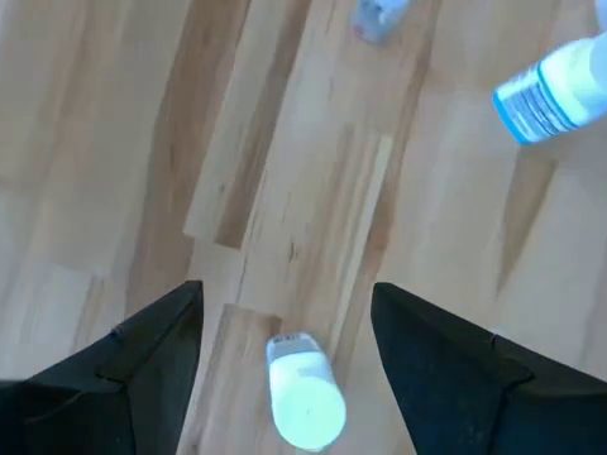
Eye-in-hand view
Laterally, the white bottle seen at (x=597, y=71) lies away from the gripper tips by 17.8cm right.
Counting only the direction the gripper points, the white bottle seen at (x=597, y=71) is ahead of the jaw tips by 14.6cm.
The gripper's vertical error to the white bottle seen at (x=597, y=71), expressed in its own frame, is 6.2cm up.
